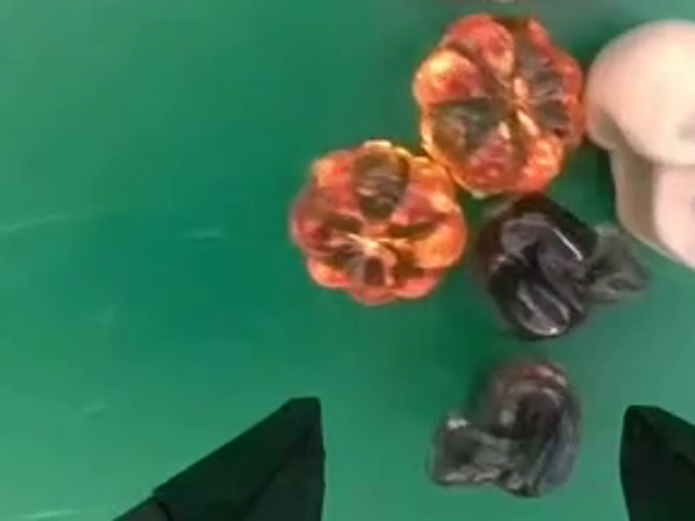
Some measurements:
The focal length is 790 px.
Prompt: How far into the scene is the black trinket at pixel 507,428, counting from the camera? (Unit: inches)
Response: 4.5 in

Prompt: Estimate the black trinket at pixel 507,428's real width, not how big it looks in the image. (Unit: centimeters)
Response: 1.9 cm

